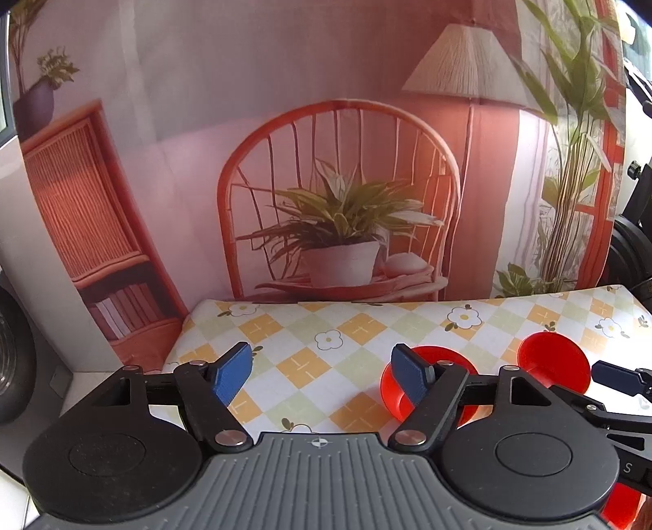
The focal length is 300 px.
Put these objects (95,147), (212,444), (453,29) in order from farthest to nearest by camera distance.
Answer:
1. (95,147)
2. (453,29)
3. (212,444)

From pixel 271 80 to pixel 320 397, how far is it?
1.379 feet

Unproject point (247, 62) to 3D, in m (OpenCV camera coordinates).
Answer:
(-0.095, -0.280, 0.324)

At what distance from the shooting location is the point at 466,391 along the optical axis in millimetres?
88

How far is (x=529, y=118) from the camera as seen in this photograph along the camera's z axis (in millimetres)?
392

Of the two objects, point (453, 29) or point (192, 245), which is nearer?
point (453, 29)

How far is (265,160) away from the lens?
0.416 metres

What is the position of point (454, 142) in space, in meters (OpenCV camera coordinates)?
(0.216, -0.212, 0.422)

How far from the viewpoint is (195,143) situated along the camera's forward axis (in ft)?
1.250

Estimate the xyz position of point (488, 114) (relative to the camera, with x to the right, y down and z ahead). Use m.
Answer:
(0.274, -0.262, 0.391)

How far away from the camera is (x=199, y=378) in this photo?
3.47 inches

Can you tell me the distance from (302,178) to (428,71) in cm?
25.5

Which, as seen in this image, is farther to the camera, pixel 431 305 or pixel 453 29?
pixel 431 305

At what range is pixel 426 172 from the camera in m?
0.456

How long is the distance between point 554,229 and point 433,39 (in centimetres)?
47.6

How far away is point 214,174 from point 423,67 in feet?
1.136

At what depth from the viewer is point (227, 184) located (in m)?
0.431

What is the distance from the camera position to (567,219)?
510mm

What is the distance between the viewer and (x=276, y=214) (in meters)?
0.480

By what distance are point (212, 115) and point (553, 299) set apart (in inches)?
25.83

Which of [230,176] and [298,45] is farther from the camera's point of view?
[230,176]

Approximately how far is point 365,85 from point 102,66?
0.387m

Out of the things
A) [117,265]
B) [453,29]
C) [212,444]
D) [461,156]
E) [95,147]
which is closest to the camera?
[212,444]
